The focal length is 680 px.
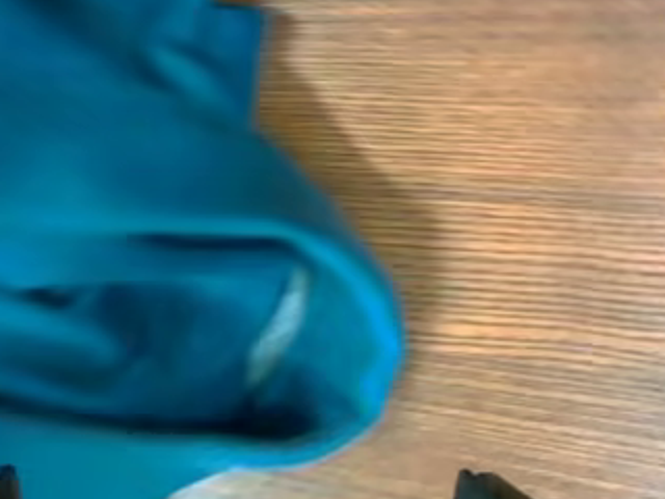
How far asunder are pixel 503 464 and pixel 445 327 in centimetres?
5.2

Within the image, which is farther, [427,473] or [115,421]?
[427,473]

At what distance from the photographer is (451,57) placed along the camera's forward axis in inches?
8.48

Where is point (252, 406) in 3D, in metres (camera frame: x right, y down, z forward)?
(-0.028, 0.054, 0.232)

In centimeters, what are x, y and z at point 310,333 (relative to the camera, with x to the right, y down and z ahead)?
(-0.8, 2.8, 22.9)

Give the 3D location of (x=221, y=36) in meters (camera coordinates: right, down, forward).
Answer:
(-0.036, -0.069, 0.217)

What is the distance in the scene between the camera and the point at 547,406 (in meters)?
0.23

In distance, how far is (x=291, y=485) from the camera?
0.833 ft

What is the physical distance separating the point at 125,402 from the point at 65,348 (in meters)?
0.03

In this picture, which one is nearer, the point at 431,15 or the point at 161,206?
the point at 161,206

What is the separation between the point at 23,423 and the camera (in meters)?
0.20

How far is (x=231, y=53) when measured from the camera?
0.22 meters

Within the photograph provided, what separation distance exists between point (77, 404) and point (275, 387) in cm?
6.6

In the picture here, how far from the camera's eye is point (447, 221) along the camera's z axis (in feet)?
0.74

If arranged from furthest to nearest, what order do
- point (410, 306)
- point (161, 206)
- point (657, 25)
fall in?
1. point (410, 306)
2. point (657, 25)
3. point (161, 206)

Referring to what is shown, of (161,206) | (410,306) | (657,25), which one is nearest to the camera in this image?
(161,206)

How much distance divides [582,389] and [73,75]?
19.3 centimetres

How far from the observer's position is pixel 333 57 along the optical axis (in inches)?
8.70

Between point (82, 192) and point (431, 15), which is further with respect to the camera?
point (431, 15)

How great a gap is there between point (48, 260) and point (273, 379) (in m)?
0.09

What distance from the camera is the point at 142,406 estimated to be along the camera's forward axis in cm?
21.2

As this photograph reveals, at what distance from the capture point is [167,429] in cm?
21.3

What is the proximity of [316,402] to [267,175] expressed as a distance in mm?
81
